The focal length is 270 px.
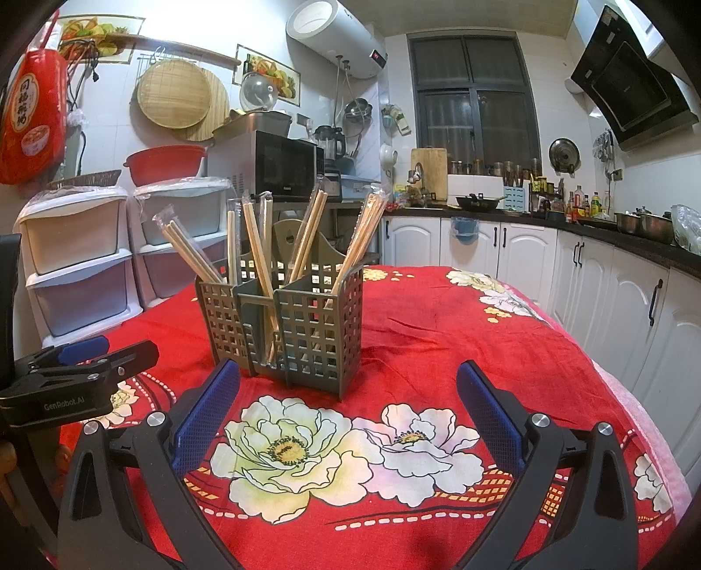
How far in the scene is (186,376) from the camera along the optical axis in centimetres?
25.9

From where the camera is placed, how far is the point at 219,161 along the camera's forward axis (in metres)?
0.942

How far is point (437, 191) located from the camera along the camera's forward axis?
2.110 m

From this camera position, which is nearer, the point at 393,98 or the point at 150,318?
the point at 150,318

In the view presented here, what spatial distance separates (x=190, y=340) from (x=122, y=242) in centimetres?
49.8

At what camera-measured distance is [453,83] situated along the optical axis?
187.0 cm

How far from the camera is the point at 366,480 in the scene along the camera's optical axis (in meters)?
0.152

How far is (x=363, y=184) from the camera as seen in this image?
1.700 metres

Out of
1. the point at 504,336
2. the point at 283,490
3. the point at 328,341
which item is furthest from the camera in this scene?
the point at 504,336

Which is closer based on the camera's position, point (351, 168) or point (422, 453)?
point (422, 453)

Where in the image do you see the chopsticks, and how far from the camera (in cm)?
(259, 254), 28.2 cm

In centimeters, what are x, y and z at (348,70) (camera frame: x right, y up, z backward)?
(-0.2, 170.0, -160.1)

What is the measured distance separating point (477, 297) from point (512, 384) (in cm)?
27.9

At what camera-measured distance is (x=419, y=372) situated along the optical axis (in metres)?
0.269

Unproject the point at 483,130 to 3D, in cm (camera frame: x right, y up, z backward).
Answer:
(121.3, 141.7, -188.7)

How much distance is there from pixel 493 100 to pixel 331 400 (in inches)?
106.68

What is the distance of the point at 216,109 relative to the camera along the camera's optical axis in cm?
94.2

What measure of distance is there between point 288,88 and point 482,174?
1.673 metres
